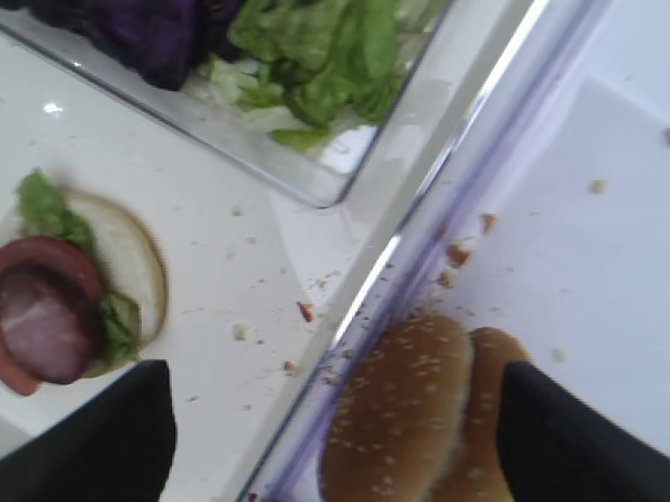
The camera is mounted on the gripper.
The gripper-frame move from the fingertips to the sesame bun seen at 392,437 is 2 centimeters right, 5 centimeters down and 5 centimeters forward.
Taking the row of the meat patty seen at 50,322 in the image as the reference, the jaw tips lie below it.
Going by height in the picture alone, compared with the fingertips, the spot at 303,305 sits higher.
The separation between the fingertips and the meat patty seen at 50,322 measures 18 centimeters.
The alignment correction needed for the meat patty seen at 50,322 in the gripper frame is 13 centimeters left and 4 centimeters down.
